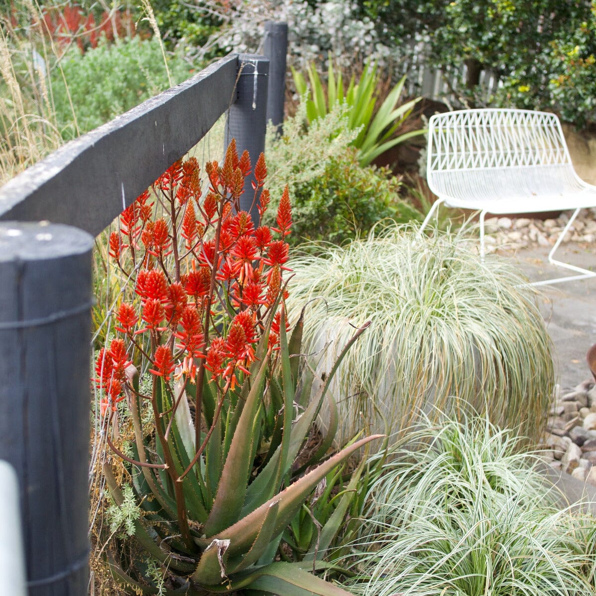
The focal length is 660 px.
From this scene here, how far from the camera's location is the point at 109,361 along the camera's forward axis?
1310 mm

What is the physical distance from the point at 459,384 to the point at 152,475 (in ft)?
3.61

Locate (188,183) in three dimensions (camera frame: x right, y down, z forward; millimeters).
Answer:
(-224, -234, 1341)

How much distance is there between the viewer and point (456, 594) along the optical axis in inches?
56.5

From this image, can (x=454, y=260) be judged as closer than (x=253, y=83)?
No

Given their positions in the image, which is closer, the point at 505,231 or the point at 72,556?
the point at 72,556

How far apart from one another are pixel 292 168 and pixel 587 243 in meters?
3.41

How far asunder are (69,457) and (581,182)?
16.4ft

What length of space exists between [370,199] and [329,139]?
79 centimetres

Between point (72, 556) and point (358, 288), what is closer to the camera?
point (72, 556)

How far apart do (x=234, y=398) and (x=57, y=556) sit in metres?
1.00

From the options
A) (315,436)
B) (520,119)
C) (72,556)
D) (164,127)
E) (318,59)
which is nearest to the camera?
(72,556)

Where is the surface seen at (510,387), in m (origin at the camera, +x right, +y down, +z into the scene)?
(0.71, 0.30, 2.18)

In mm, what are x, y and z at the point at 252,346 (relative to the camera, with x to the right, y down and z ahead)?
(-96, 102, 1369)

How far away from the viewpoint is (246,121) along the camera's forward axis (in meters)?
2.08

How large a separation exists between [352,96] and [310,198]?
2163mm

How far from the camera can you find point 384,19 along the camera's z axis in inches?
284

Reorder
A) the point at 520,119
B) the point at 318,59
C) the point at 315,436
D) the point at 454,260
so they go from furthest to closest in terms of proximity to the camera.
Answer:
the point at 318,59 → the point at 520,119 → the point at 454,260 → the point at 315,436

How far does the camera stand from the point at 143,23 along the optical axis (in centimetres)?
882

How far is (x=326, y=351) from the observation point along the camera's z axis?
2.00 meters

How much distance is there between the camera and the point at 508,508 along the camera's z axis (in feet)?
5.33

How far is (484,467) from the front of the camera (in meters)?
1.82

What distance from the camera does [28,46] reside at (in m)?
4.68
